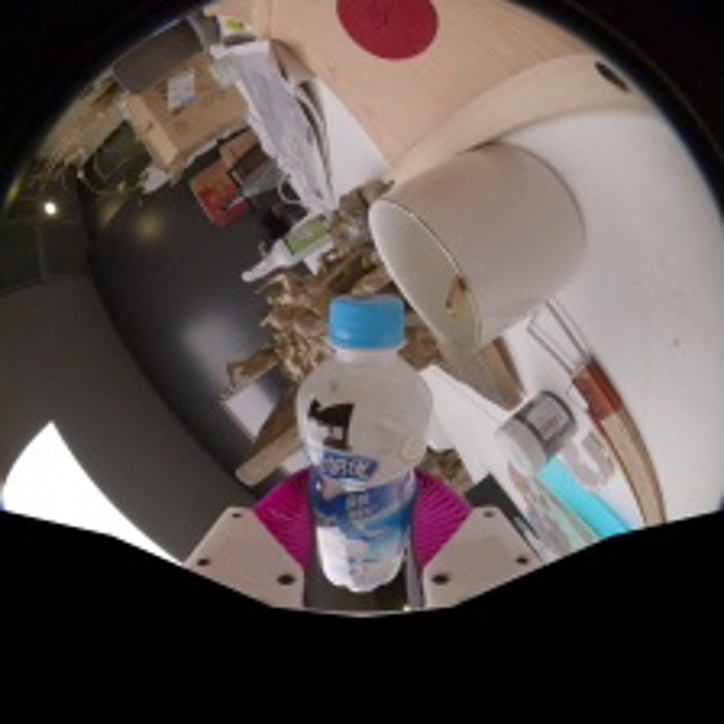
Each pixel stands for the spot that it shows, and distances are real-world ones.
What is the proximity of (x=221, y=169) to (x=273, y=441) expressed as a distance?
1.971 metres

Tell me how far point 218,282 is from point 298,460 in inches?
71.82

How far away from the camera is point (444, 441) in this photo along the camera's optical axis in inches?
68.54

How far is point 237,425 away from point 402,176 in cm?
272.7

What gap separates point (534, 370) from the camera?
8.60 inches

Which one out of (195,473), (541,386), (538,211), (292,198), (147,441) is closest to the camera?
(538,211)

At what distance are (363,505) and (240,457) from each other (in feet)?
9.628

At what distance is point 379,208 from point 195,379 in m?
2.709

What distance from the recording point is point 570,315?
0.137m

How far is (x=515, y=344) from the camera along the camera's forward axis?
0.743 feet

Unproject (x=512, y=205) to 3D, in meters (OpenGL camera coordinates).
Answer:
(0.055, 0.057, -0.082)

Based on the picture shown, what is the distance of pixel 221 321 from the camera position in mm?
2202

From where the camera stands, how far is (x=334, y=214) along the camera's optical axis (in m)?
0.263

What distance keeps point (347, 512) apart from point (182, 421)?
2.971 m

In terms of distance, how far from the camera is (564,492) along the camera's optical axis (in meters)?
0.215

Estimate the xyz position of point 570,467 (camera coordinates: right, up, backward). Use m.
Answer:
(0.204, -0.105, -0.206)

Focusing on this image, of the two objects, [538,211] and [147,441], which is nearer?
[538,211]

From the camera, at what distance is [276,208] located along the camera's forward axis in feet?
5.959

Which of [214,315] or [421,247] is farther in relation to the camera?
[214,315]

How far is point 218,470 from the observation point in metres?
2.473

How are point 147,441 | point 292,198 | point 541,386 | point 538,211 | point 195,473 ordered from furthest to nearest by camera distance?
1. point 195,473
2. point 147,441
3. point 292,198
4. point 541,386
5. point 538,211

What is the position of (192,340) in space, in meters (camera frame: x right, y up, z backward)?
(-1.540, 0.175, -2.199)
